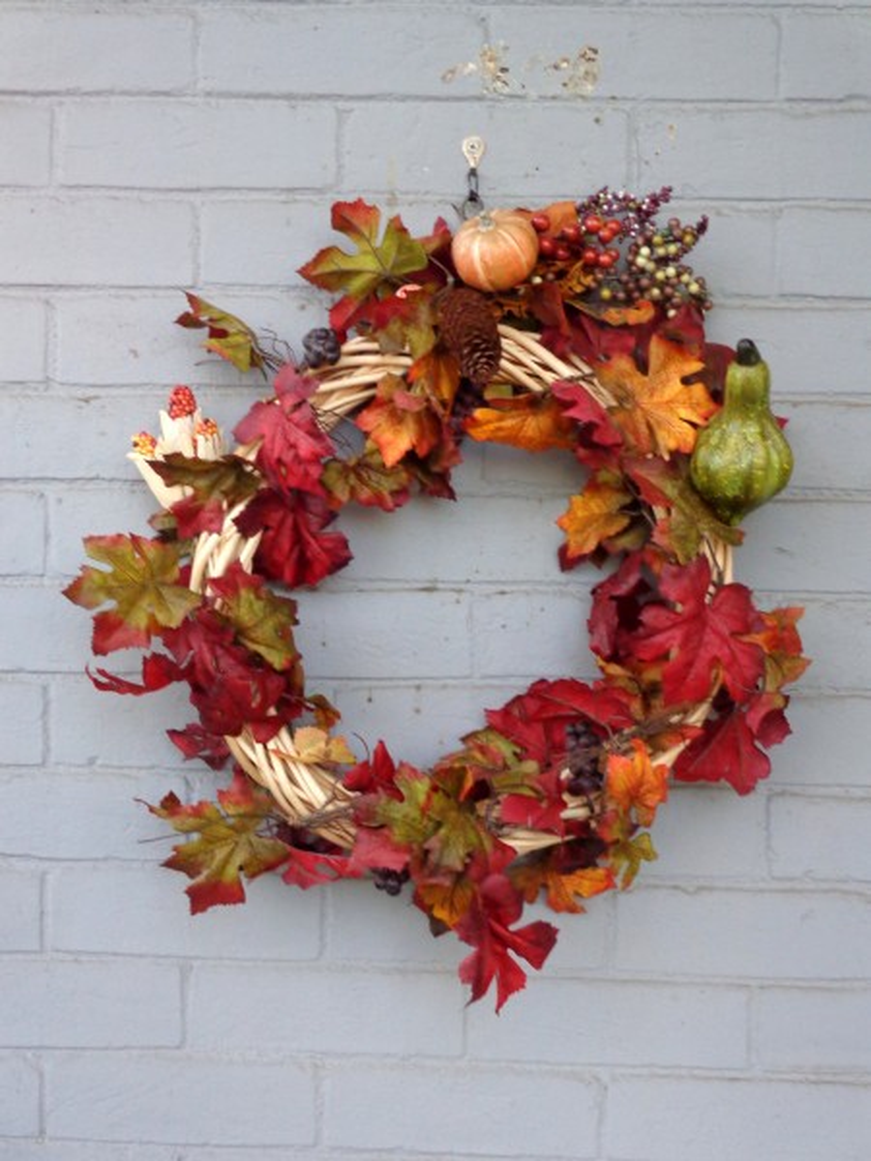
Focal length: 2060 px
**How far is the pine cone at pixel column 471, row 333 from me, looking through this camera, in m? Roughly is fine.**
1.38

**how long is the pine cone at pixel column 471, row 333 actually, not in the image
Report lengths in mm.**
65

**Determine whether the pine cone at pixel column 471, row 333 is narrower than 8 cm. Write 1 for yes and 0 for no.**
1

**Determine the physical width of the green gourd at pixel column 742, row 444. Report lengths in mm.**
63

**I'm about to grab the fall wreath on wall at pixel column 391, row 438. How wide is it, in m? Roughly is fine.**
0.51

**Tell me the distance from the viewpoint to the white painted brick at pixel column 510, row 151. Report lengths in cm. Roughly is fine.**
146

